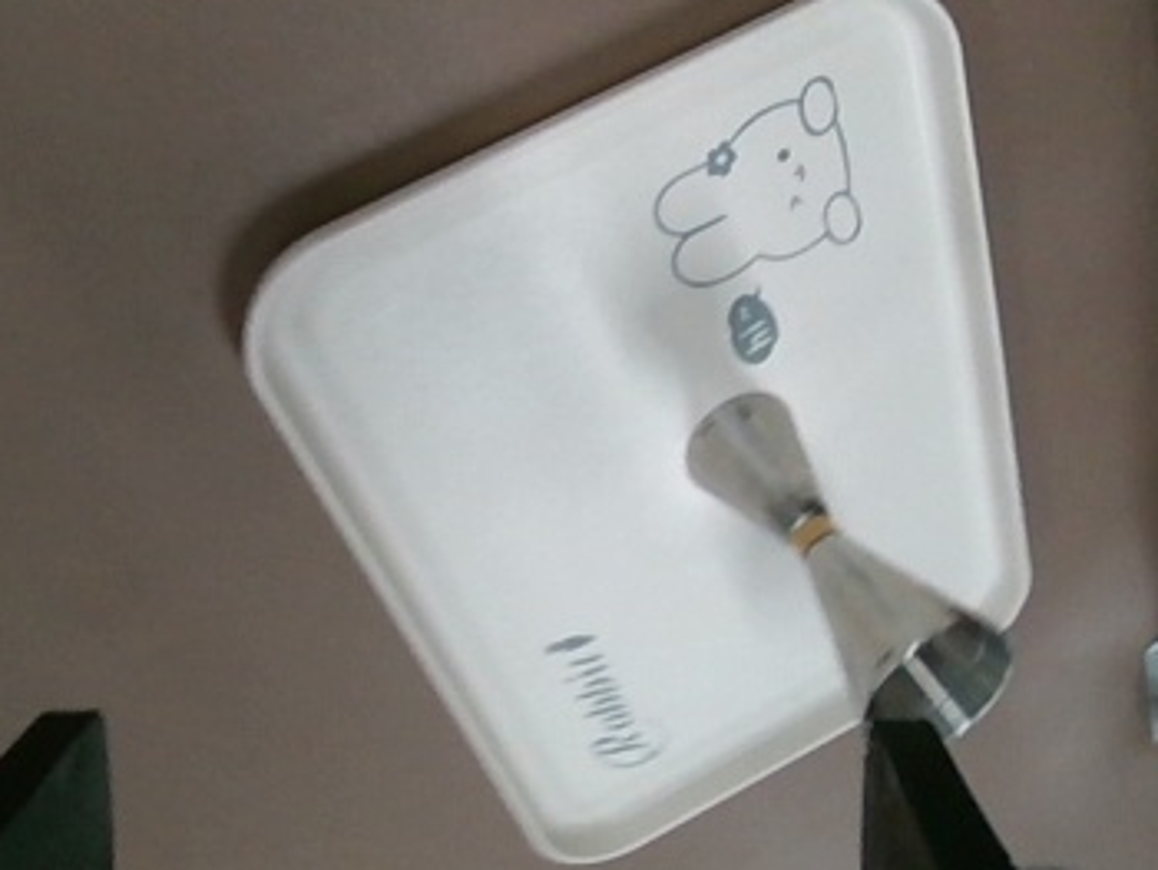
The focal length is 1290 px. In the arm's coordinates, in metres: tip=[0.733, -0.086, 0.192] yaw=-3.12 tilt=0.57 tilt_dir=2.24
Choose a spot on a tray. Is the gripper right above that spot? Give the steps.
Tray: pixel (458, 395)
Spot straight below the gripper: (238, 188)
Error right in the image ≈ 0.052 m
Error up in the image ≈ -0.076 m
Image right, in the arm's axes = (cos(yaw), sin(yaw)) = (cos(-3.12), sin(-3.12)) = (-1.000, -0.022)
Image up, in the arm's axes = (-sin(yaw), cos(yaw)) = (0.022, -1.000)
Move = error right × image right + error up × image up = 0.052 × (-1.000, -0.022) + (-0.076) × (0.022, -1.000) = (-0.054, 0.075) m
New position = tip + move = (0.733, -0.086) + (-0.054, 0.075) = (0.679, -0.011) m
Distance to move = √((-0.054)² + 0.075²) = 0.092 m
Lined up (within 0.02 m)? 0.092 ≥ 0.02, so no
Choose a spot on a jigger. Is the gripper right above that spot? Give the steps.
Jigger: pixel (838, 560)
Spot straight below the gripper: (238, 188)
Error right in the image ≈ 0.145 m
Error up in the image ≈ -0.118 m
Image right, in the arm's axes = (cos(yaw), sin(yaw)) = (cos(-3.12), sin(-3.12)) = (-1.000, -0.022)
Image up, in the arm's axes = (-sin(yaw), cos(yaw)) = (0.022, -1.000)
Move = error right × image right + error up × image up = 0.145 × (-1.000, -0.022) + (-0.118) × (0.022, -1.000) = (-0.148, 0.115) m
New position = tip + move = (0.733, -0.086) + (-0.148, 0.115) = (0.585, 0.029) m
Distance to move = √((-0.148)² + 0.115²) = 0.187 m
Lined up (within 0.02 m)? 0.187 ≥ 0.02, so no
